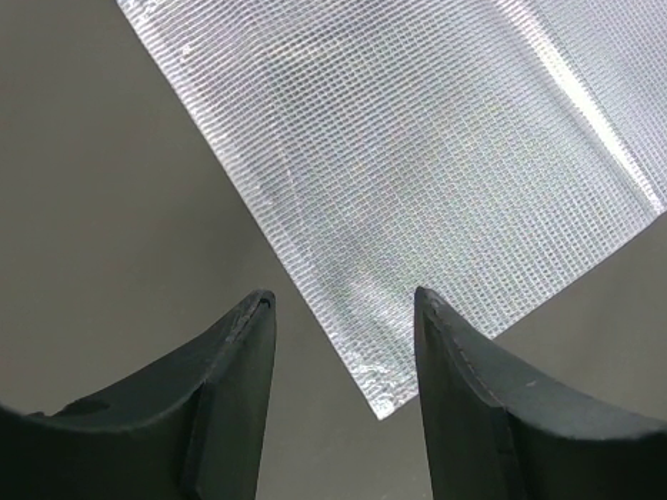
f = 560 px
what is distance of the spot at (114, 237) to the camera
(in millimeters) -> 244
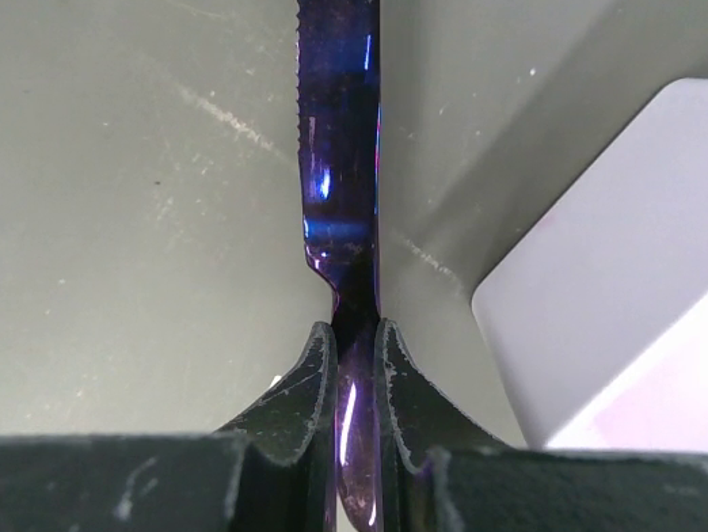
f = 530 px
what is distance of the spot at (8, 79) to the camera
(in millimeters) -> 138
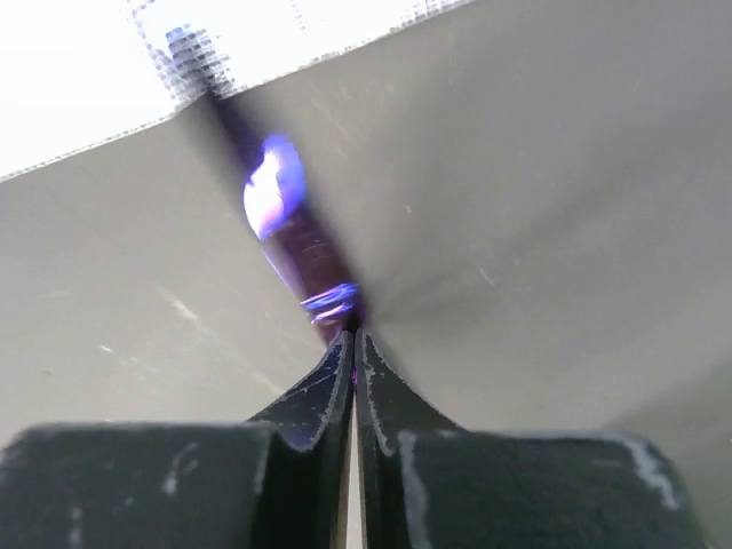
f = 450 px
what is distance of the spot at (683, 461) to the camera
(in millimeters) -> 164
